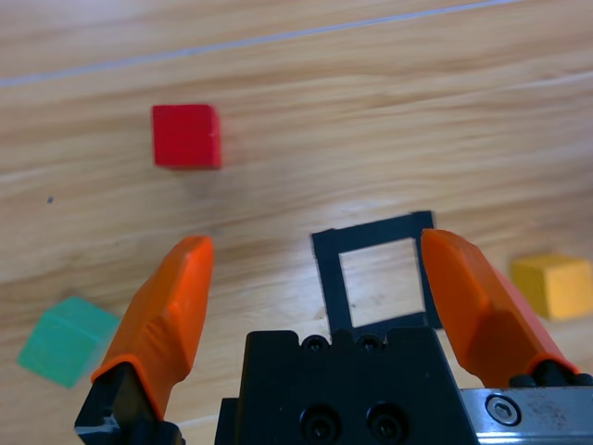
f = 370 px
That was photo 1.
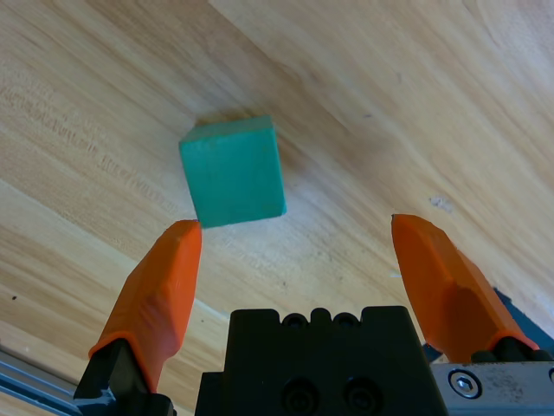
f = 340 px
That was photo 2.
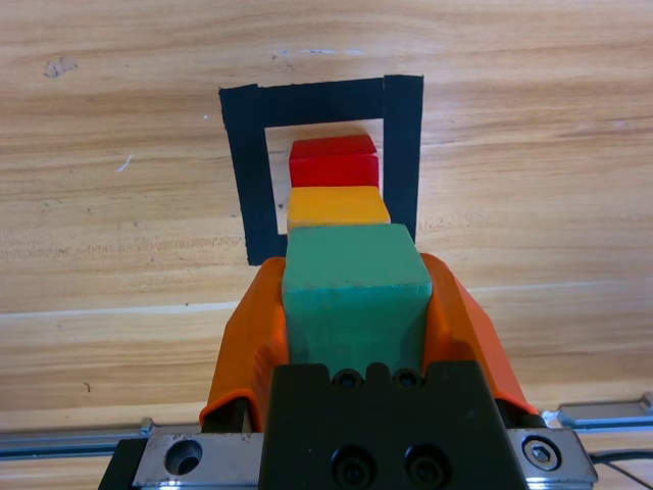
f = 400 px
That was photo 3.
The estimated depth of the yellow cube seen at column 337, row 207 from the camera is 16 centimeters.
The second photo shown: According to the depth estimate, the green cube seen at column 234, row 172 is 15 centimeters from the camera.
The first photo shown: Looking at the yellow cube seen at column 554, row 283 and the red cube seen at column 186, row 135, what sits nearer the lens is the red cube.
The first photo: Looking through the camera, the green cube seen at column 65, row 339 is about 24 centimeters away.
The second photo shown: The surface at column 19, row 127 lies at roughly 17 centimeters from the camera.
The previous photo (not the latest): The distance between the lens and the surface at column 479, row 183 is 20 centimeters.
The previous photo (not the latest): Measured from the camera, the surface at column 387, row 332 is 7 centimeters away.
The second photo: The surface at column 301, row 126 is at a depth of 18 centimeters.
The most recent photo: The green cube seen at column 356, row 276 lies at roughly 11 centimeters from the camera.
